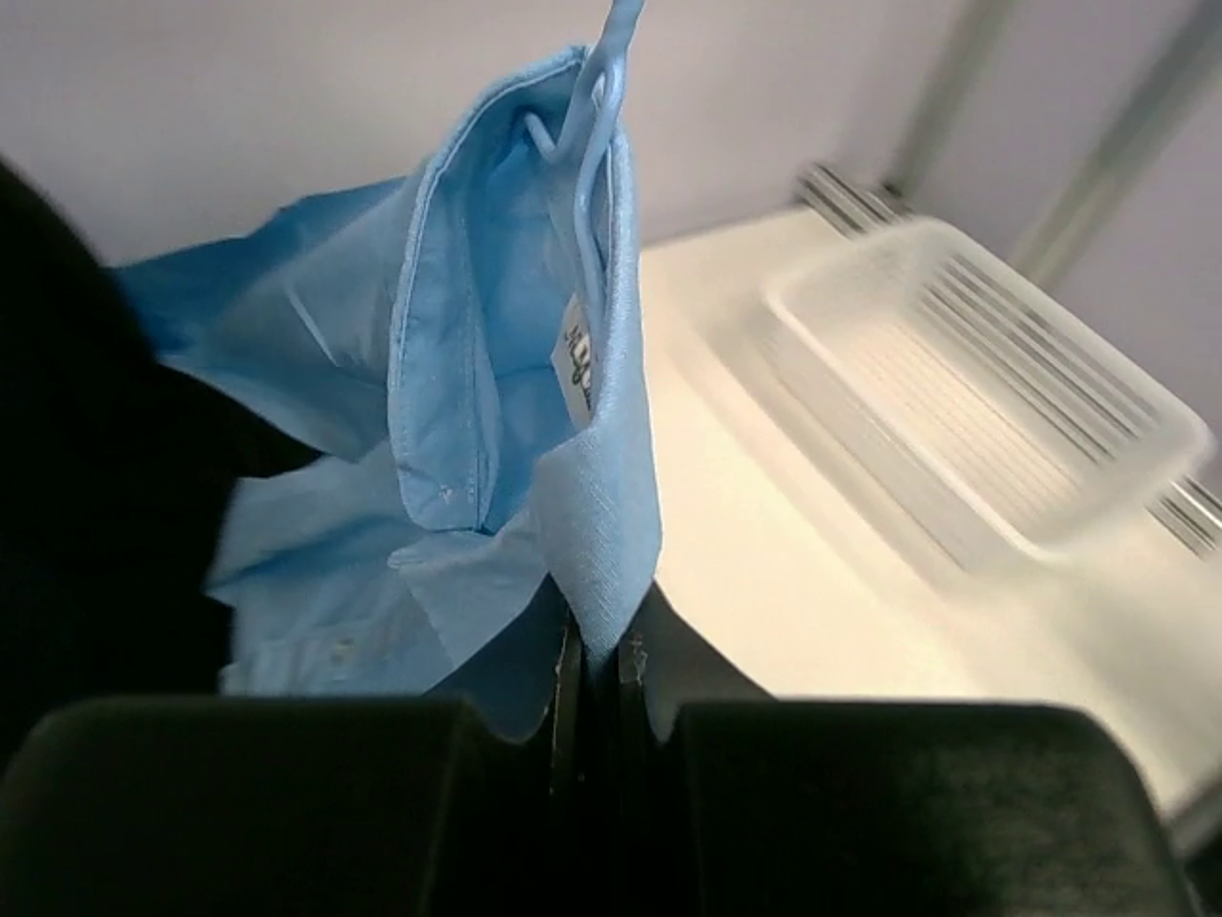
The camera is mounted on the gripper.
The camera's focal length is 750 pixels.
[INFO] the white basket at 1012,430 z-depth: 75.1 cm.
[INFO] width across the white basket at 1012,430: 34.0 cm.
